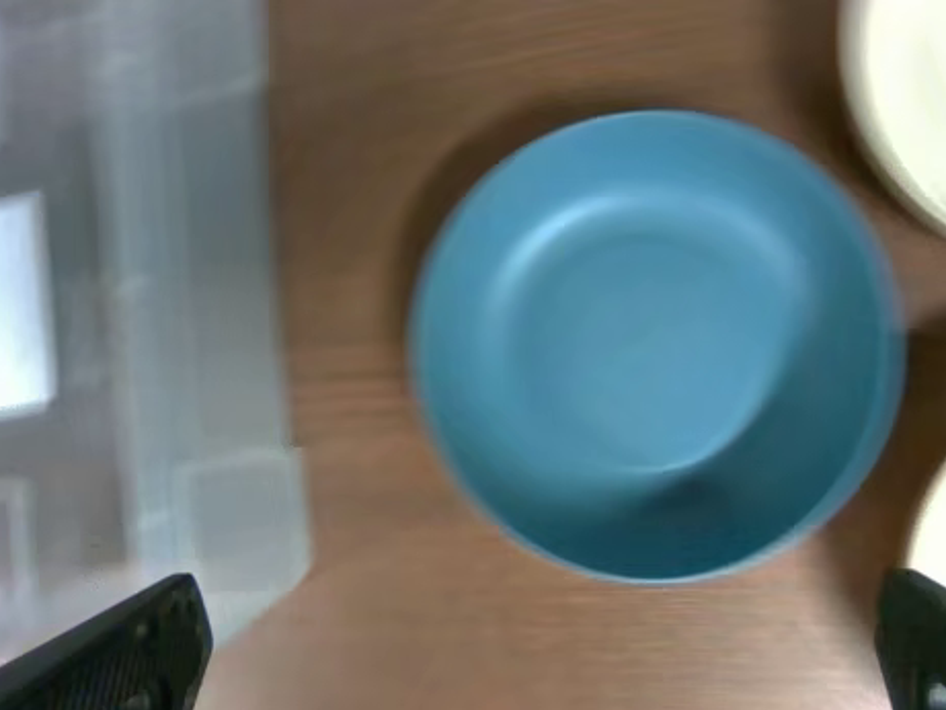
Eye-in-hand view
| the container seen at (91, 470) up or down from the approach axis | down |
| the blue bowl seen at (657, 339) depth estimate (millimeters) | 326 |
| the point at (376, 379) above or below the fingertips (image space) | above |
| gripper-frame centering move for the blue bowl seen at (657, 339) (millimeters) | 63 right and 52 down |
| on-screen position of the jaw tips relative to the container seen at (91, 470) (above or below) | below |
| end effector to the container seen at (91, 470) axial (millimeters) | 243 |
